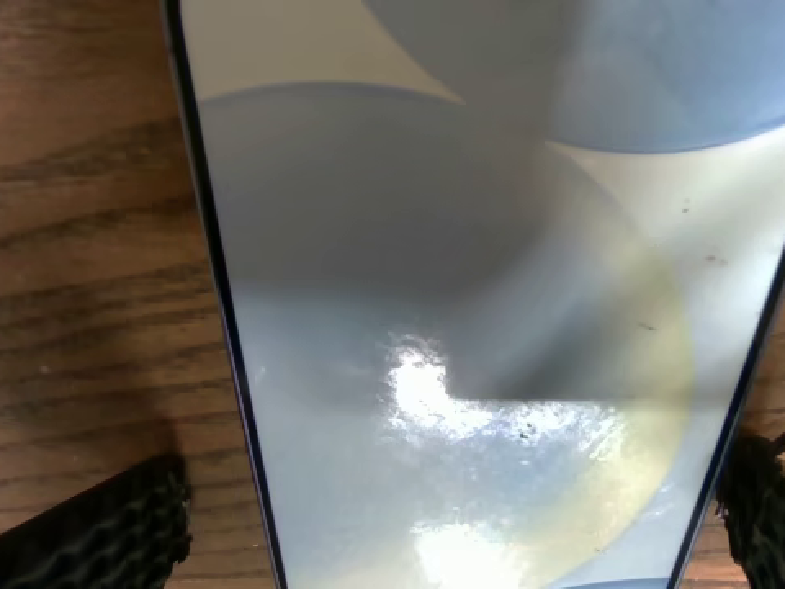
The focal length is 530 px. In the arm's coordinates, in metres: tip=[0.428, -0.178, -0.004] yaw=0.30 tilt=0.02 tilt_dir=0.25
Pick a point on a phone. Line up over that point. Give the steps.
Phone: pixel (511, 177)
Going straight down, the gripper lands at: (435, 483)
Offset right in the picture ≈ 0.009 m
Offset up in the picture ≈ 0.056 m
Picture right, in the arm's axes = (cos(yaw), sin(yaw)) = (cos(0.30), sin(0.30)) = (0.955, 0.296)
Picture up, in the arm's axes = (-sin(yaw), cos(yaw)) = (-0.296, 0.955)
Move = offset right * picture right + offset up * picture up = 0.009 * (0.955, 0.296) + 0.056 * (-0.296, 0.955) = (-0.008, 0.056) m
Goal = tip + move = (0.428, -0.178) + (-0.008, 0.056) = (0.420, -0.122) m
Length of the move = sqrt((-0.008)^2 + 0.056^2) = 0.057 m
Lined up already (within 0.02 m)? 0.057 >= 0.02, so no
